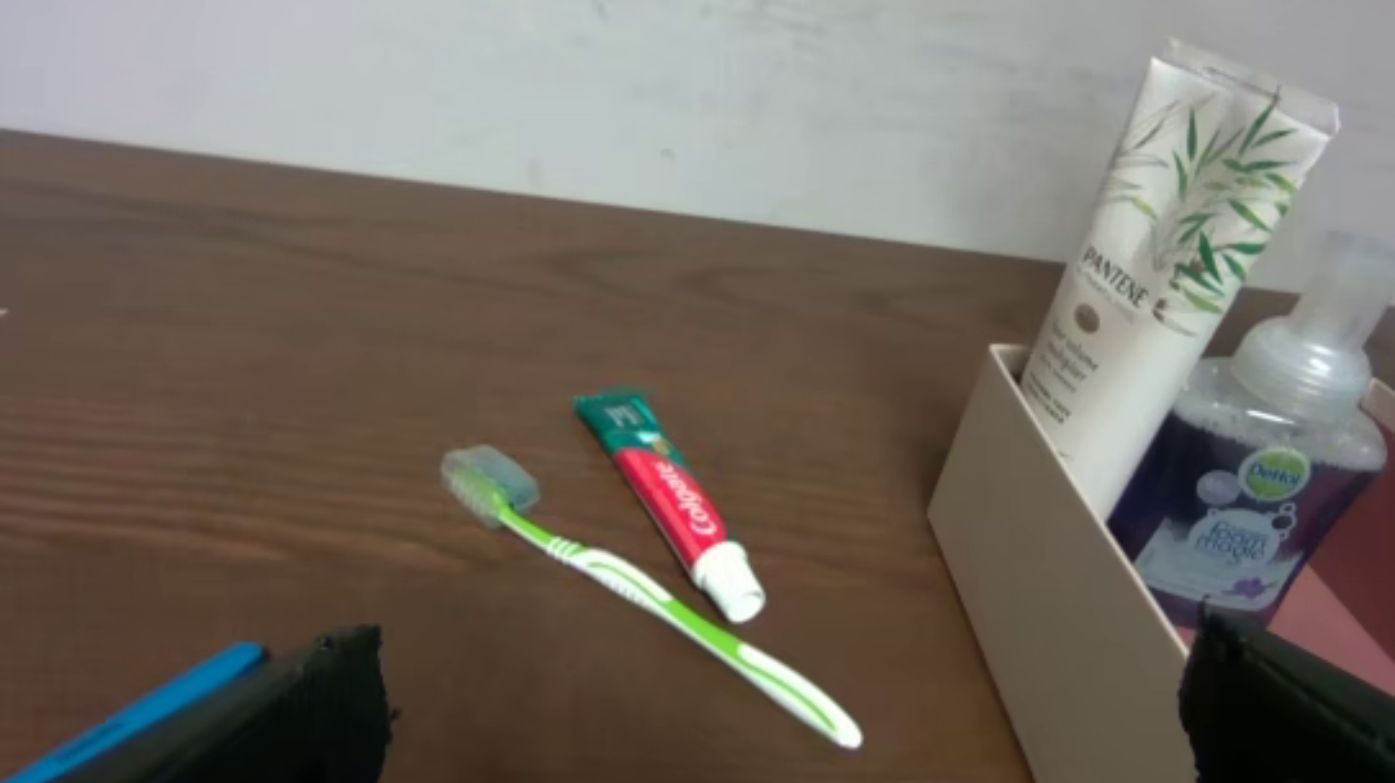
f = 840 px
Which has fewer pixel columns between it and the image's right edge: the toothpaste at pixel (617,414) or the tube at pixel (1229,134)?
the tube
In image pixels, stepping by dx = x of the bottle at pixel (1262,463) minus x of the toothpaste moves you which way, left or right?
right
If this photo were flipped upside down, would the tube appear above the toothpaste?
no
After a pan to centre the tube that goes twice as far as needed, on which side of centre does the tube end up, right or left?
left
